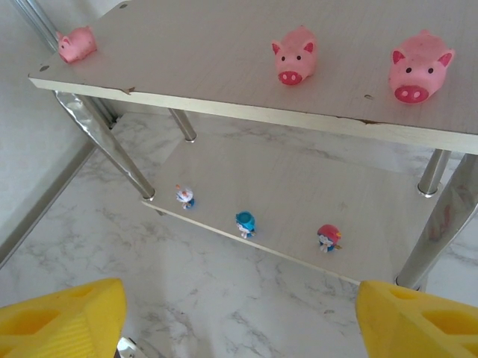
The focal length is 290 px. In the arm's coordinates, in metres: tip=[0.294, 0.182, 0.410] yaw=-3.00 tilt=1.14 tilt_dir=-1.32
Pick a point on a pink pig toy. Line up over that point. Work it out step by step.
Pink pig toy: pixel (422, 59)
Spot straight below the gripper: below the picture
Gap right in the picture ≈ 0.103 m
Gap up in the picture ≈ 0.131 m
Picture right, in the arm's axes = (cos(yaw), sin(yaw)) = (cos(-3.00), sin(-3.00)) = (-0.990, -0.141)
Picture up, in the arm's axes = (-sin(yaw), cos(yaw)) = (0.141, -0.990)
Move = gap right × picture right + gap up × picture up = 0.103 × (-0.990, -0.141) + 0.131 × (0.141, -0.990) = (-0.083, -0.144) m
New position = tip + move = (0.294, 0.182) + (-0.083, -0.144) = (0.211, 0.038) m
Length of the move = √((-0.083)² + (-0.144)²) = 0.166 m
Already lined up (within 0.02 m)? 0.166 ≥ 0.02, so no
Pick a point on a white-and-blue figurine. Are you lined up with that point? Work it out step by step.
White-and-blue figurine: pixel (244, 219)
Spot straight below the gripper: below the picture
Gap right in the picture ≈ -0.062 m
Gap up in the picture ≈ 0.210 m
Picture right, in the arm's axes = (cos(yaw), sin(yaw)) = (cos(-3.00), sin(-3.00)) = (-0.990, -0.141)
Picture up, in the arm's axes = (-sin(yaw), cos(yaw)) = (0.141, -0.990)
Move = gap right × picture right + gap up × picture up = -0.062 × (-0.990, -0.141) + 0.210 × (0.141, -0.990) = (0.091, -0.199) m
New position = tip + move = (0.294, 0.182) + (0.091, -0.199) = (0.385, -0.017) m
Length of the move = √(0.091² + (-0.199)²) = 0.219 m
Lined up (within 0.02 m)? 0.219 ≥ 0.02, so no
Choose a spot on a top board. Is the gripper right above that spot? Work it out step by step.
Top board: pixel (199, 56)
Spot straight below the gripper: below the picture
Gap right in the picture ≈ -0.053 m
Gap up in the picture ≈ 0.248 m
Picture right, in the arm's axes = (cos(yaw), sin(yaw)) = (cos(-3.00), sin(-3.00)) = (-0.990, -0.141)
Picture up, in the arm's axes = (-sin(yaw), cos(yaw)) = (0.141, -0.990)
Move = gap right × picture right + gap up × picture up = -0.053 × (-0.990, -0.141) + 0.248 × (0.141, -0.990) = (0.087, -0.238) m
New position = tip + move = (0.294, 0.182) + (0.087, -0.238) = (0.381, -0.056) m
Length of the move = √(0.087² + (-0.238)²) = 0.253 m
Lined up (within 0.02 m)? 0.253 ≥ 0.02, so no
